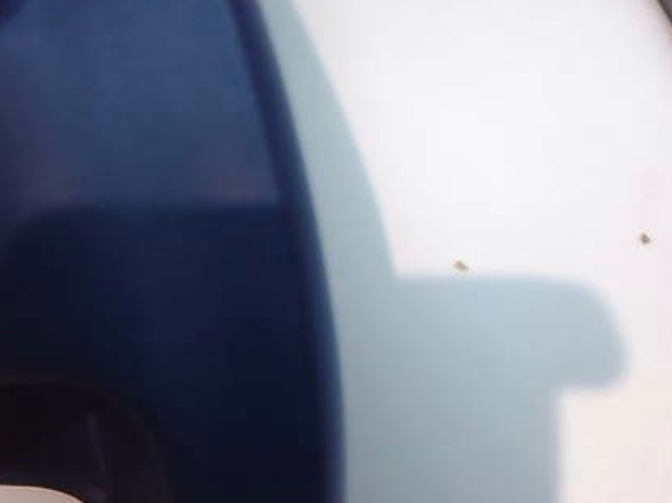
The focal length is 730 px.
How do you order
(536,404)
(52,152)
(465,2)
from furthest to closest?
1. (465,2)
2. (536,404)
3. (52,152)

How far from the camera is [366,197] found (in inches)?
7.62

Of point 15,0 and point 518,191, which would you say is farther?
point 518,191

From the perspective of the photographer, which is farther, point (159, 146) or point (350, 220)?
point (350, 220)

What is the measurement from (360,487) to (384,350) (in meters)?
0.03

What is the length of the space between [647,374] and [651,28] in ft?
0.28

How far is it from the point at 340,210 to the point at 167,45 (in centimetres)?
6.2

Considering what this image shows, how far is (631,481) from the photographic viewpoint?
159 mm

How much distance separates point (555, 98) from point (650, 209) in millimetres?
36

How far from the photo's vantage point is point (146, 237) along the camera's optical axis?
14.1 cm

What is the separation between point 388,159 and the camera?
19.4 cm

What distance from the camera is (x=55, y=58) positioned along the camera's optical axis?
0.482 ft

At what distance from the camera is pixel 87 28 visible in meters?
0.15

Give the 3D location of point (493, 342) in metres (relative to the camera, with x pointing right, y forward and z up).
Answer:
(0.038, 0.175, -0.022)

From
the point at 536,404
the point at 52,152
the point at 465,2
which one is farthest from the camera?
the point at 465,2

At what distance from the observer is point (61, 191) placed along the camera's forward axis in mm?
140

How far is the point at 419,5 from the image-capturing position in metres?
0.20

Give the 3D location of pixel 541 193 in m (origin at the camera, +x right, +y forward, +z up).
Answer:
(0.051, 0.181, 0.014)

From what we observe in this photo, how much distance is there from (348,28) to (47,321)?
0.389 ft

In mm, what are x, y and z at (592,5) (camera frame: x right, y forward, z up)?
(65, 189, 63)

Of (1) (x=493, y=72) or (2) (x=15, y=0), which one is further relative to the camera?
(1) (x=493, y=72)

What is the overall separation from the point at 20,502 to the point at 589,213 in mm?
168

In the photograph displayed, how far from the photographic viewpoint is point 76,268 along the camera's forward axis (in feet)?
0.45
